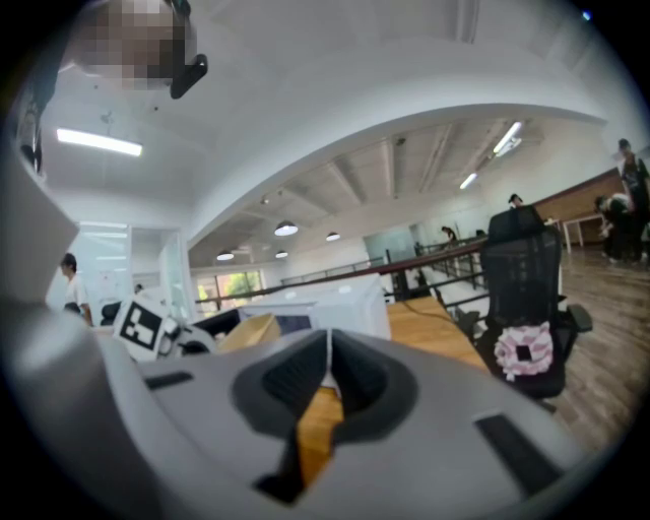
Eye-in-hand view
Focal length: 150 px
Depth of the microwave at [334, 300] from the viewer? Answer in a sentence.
In camera coordinates, the microwave at [334, 300] has a depth of 0.28 meters.
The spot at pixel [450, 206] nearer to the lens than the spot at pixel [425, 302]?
No.
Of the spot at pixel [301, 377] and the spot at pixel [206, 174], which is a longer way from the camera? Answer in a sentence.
As for the spot at pixel [301, 377] and the spot at pixel [206, 174], the farther away is the spot at pixel [206, 174].
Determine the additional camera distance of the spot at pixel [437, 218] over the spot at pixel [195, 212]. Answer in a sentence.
Along the optical axis, the spot at pixel [437, 218] is offset behind the spot at pixel [195, 212] by 1.91 meters.
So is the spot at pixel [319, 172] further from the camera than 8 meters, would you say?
No.
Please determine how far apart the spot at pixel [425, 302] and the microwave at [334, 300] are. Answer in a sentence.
The actual distance between the spot at pixel [425, 302] and the microwave at [334, 300] is close to 0.70 meters.
